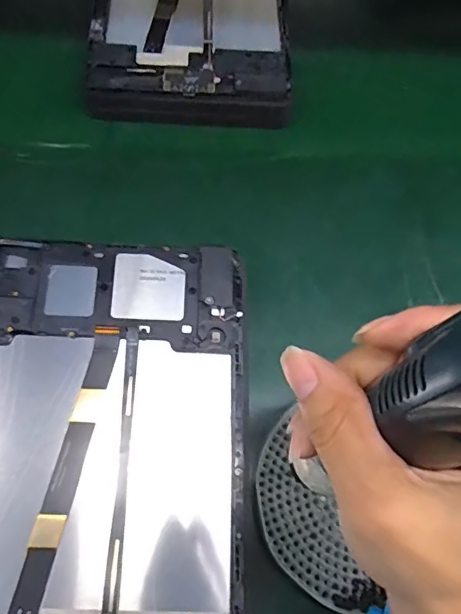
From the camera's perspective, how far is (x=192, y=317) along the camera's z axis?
0.943ft

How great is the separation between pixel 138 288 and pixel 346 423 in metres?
0.164

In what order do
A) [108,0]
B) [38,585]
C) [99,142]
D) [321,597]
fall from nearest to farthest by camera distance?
[38,585] < [321,597] < [99,142] < [108,0]

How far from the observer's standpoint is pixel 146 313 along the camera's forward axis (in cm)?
28.4

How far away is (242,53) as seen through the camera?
37.5 centimetres

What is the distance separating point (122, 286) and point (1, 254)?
0.241 feet

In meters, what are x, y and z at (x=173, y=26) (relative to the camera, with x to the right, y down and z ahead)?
(-0.044, -0.213, 0.383)

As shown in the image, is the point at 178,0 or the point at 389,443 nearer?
the point at 389,443

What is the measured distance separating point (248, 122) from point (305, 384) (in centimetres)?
25.5

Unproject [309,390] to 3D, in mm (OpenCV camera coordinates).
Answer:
(26, 28, 170)

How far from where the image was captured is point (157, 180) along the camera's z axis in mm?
342

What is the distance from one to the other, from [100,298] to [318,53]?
0.889 ft

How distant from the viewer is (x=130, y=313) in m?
0.283

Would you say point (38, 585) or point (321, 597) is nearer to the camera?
point (38, 585)

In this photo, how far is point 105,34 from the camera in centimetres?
37.0

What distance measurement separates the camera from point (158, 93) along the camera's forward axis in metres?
0.355

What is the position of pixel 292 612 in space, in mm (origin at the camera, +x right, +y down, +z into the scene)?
(31, 156, 257)

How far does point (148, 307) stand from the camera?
0.934 feet

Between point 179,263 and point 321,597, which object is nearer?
point 321,597

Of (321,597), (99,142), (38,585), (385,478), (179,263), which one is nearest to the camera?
(385,478)

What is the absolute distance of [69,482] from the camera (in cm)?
25.0

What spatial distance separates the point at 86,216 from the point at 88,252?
0.035 metres

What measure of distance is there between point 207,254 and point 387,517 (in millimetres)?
185
